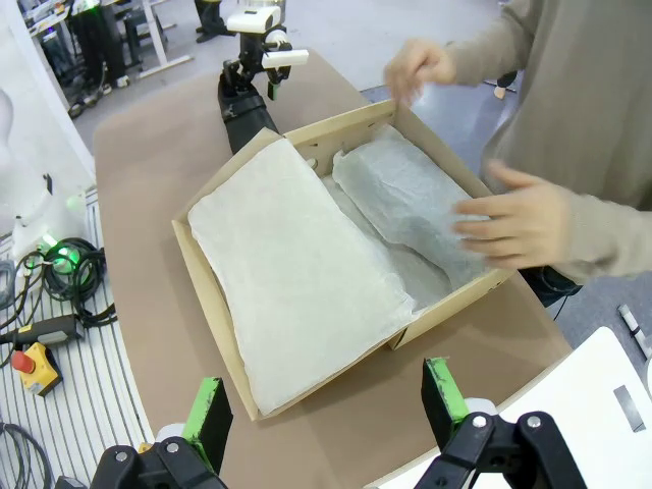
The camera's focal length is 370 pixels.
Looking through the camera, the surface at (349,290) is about 416 mm away.
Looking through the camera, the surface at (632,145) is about 348 mm away.
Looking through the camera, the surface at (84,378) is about 577 mm away.
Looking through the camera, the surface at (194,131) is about 719 mm away.
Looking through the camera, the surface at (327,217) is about 454 mm away.
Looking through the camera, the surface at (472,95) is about 2301 mm away.
